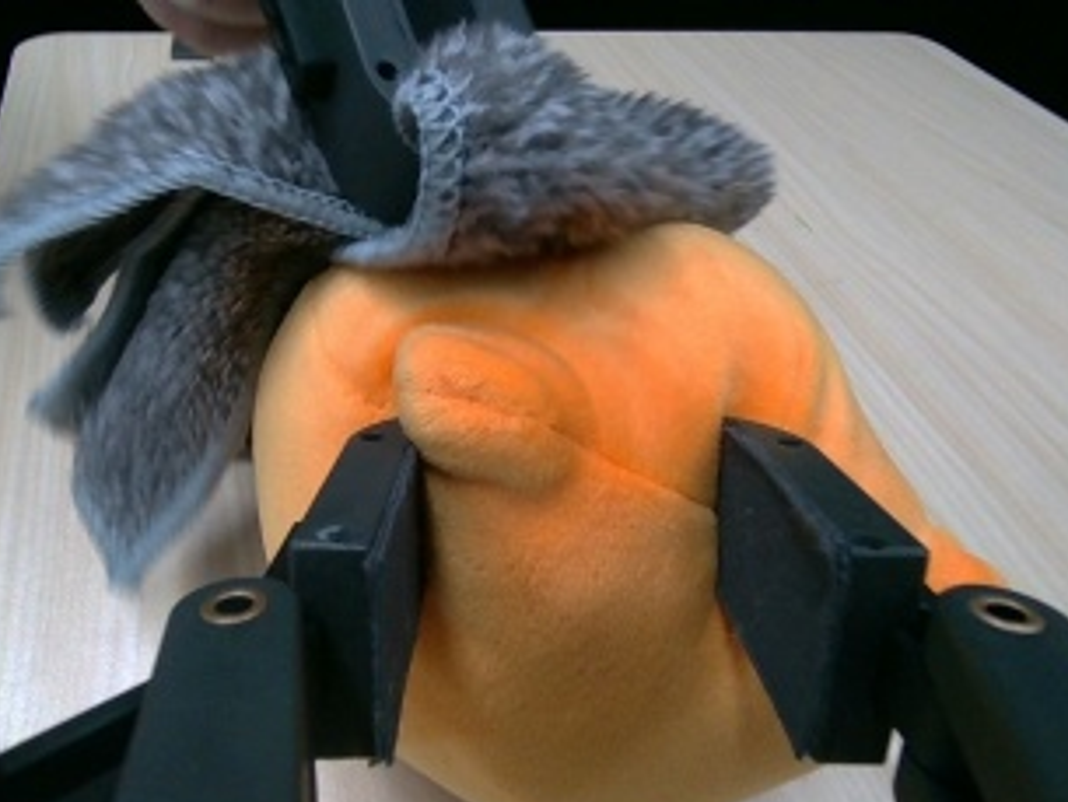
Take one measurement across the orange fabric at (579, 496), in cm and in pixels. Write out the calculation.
Actual size ≈ 8.0 cm
Edge pixels: (423, 274), (779, 781)
Size in pixels = sqrt((779 - 423)^2 + (781 - 274)^2) = 620 px
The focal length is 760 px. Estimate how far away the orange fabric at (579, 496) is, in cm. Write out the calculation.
Distance from the camera = focal length * actual size / size in pixels = 760 * 8.0 / 620 = 9.8 cm
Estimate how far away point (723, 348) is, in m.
0.100
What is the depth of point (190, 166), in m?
0.109
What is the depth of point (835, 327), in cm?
30.0
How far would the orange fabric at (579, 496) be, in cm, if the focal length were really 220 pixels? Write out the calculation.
Distance from the camera = focal length * actual size / size in pixels = 220 * 8.0 / 620 = 2.8 cm
